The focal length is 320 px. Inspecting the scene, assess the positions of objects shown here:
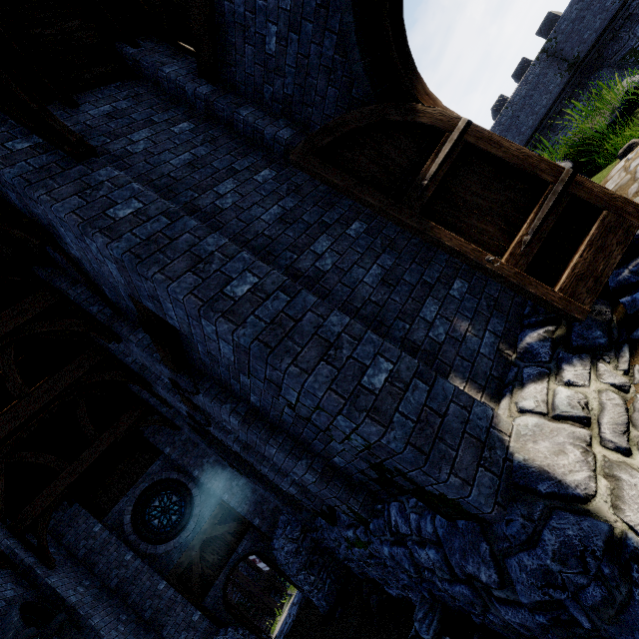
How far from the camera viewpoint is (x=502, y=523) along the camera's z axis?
2.35 meters

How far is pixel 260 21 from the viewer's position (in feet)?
13.4

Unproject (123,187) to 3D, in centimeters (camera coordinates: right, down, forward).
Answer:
(-208, -141, 339)

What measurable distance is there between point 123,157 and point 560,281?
5261mm

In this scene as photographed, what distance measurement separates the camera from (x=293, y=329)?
285 cm

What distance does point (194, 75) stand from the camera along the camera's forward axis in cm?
497

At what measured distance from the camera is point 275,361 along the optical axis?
266 cm

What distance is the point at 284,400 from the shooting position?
3.18 metres

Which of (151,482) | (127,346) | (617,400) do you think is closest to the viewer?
(617,400)

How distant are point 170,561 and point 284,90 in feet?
46.6

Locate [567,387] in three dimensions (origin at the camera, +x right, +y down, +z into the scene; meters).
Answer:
(2.30, 0.63, 2.96)

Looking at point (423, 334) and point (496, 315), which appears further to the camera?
point (496, 315)

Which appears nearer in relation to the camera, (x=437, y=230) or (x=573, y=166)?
(x=437, y=230)

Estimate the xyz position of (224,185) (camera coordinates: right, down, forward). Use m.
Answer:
(-1.24, -1.75, 4.16)

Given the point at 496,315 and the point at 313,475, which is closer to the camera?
the point at 496,315

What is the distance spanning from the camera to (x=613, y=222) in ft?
10.5

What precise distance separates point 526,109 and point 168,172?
1066 inches

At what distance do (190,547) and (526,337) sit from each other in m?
13.1

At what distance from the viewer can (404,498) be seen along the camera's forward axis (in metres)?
3.94

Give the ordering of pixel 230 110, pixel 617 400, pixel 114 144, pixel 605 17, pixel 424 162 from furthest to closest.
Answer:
pixel 605 17
pixel 230 110
pixel 114 144
pixel 424 162
pixel 617 400

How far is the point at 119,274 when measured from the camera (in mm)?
3309

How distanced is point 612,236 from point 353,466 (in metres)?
3.91

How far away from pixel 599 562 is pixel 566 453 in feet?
2.23
